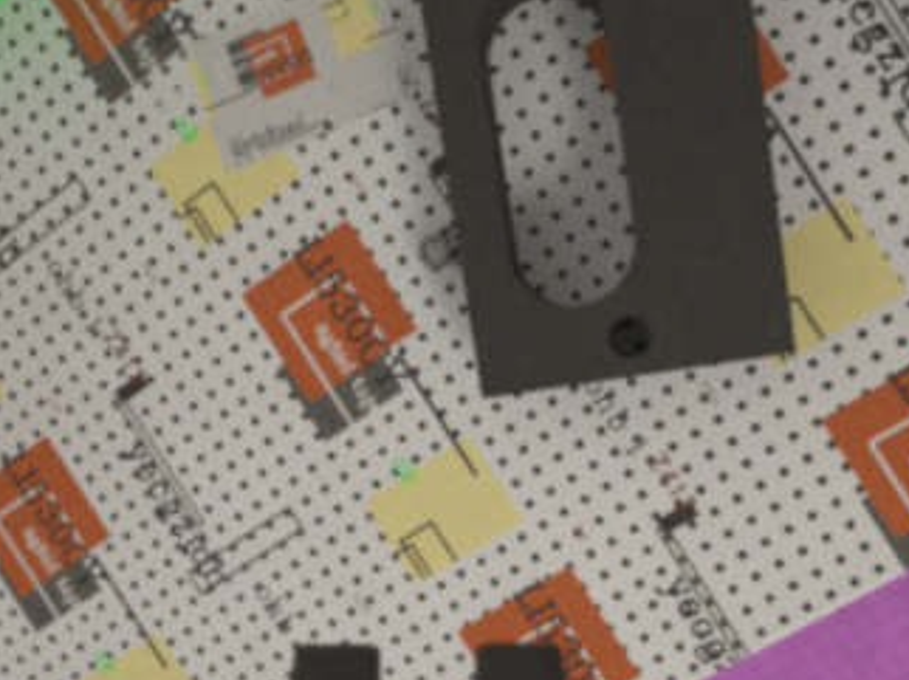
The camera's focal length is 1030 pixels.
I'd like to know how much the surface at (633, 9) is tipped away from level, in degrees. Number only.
0

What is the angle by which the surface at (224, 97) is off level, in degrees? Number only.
0

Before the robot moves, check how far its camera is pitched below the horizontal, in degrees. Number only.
80

